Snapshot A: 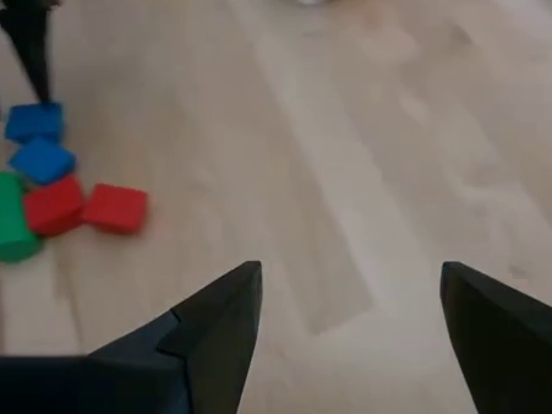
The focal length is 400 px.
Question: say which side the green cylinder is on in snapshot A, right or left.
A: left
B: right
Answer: A

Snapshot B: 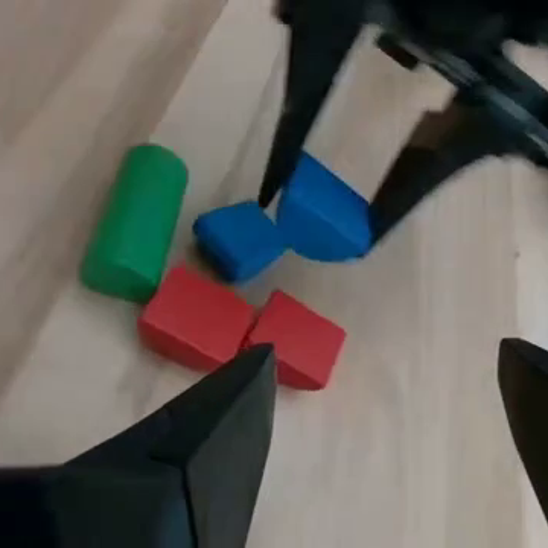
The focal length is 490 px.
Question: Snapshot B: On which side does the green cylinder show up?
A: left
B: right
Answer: A

